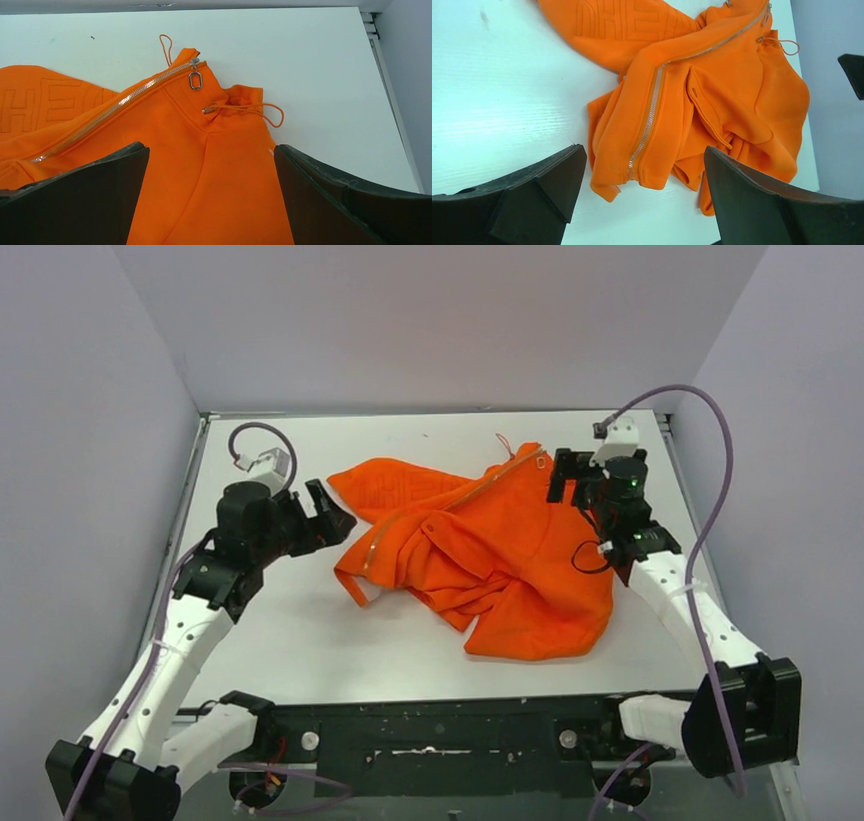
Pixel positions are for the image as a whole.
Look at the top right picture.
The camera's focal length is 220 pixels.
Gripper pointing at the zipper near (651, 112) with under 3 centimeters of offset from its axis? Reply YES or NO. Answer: NO
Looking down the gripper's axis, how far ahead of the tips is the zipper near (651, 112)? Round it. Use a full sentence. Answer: The forward offset of the zipper near (651, 112) from the gripper's fingertips along the gripper's pointing direction is 11 centimeters.
